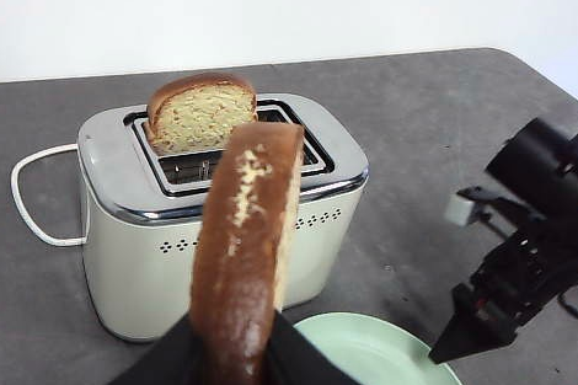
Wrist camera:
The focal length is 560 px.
(1) Is a finger opening of 100mm too small for the bread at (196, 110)? Write 1 for yes and 0 for no.
Solution: 0
(2) For the mint-green plate at (374, 351) to end up at the toaster, does it shift right or left?
Solution: Left.
(3) Image-space vertical direction needed to move the bread onto the toaster: up or down?
Solution: Down.
(4) camera fixed. does the bread move left or right to get centred horizontally?
Solution: Right.
(5) Vertical direction only, in the image: which way is the toaster from the mint-green plate at (374, 351), up or down?
Solution: Up.
